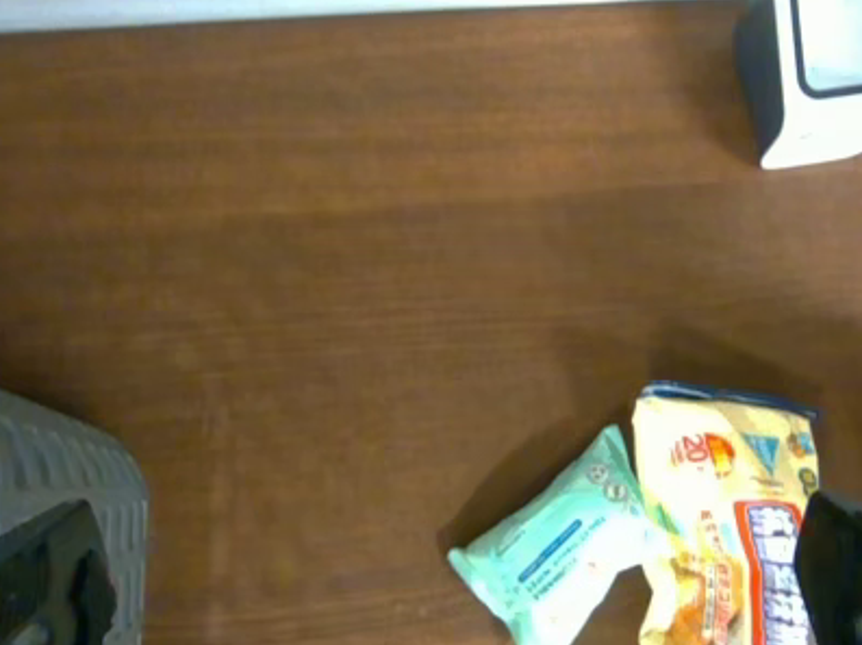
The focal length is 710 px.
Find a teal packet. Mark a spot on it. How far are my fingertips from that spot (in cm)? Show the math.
Where the fingertips would meet: pixel (450, 535), depth ≈ 9.5 cm
Teal packet: pixel (537, 567), depth ≈ 41.3 cm
Ahead = object depth − fingertip depth = 41.3 − 9.5 = 31.8 cm
Right of the fingertips ≈ 4.8 cm
Down from the fingertips ≈ 13.1 cm
Distance = √(ahead² + right² + down²) = √(31.8² + 4.8² + 13.1²) = 34.7 cm
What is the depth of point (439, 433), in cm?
45.4
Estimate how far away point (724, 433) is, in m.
0.418
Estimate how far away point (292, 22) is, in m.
0.512
